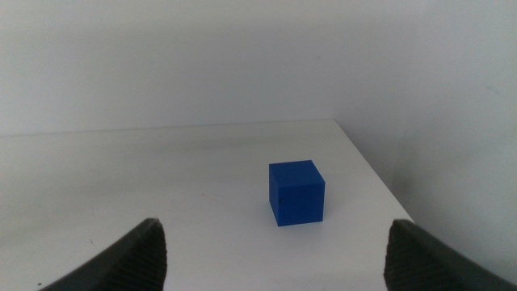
Measured from the fingertips, the blue cube is 267 millimetres away.
